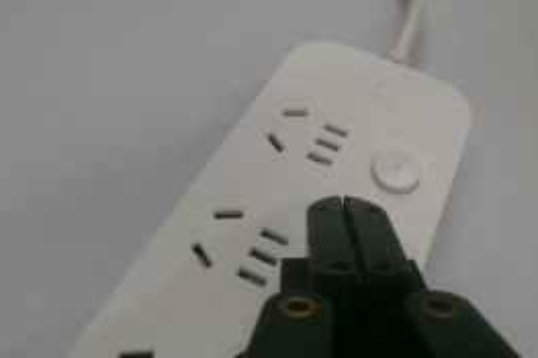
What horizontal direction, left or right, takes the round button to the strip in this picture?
left

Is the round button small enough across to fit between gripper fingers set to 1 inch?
yes

